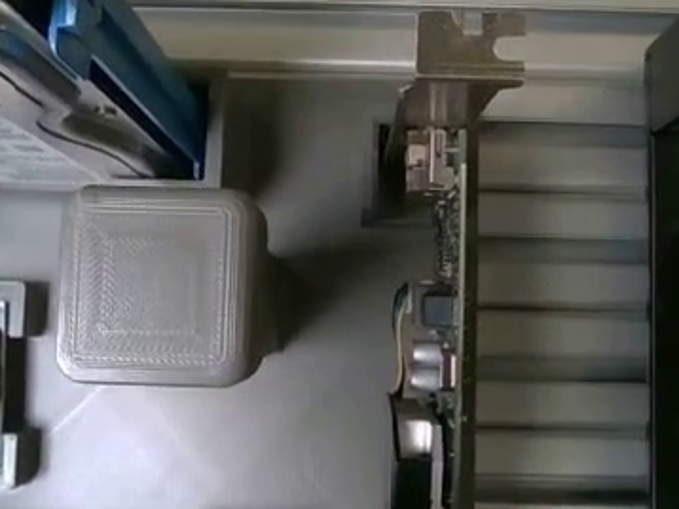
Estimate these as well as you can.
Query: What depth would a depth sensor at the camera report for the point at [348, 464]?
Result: 243 mm.
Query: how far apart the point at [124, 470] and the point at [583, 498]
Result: 151 mm.
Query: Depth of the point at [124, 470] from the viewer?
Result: 243 mm.
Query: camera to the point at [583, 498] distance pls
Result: 243 mm.
